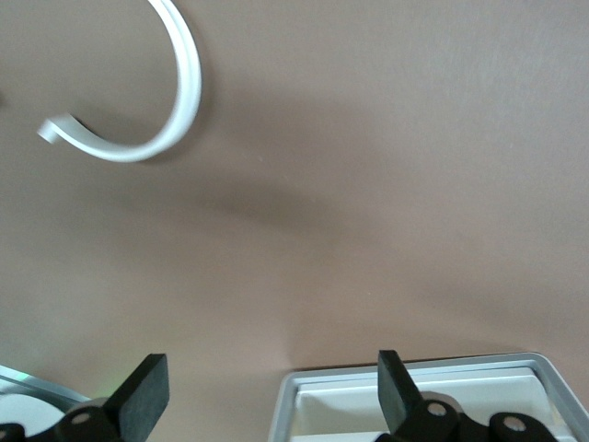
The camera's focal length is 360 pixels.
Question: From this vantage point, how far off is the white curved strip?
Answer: About 0.333 meters.

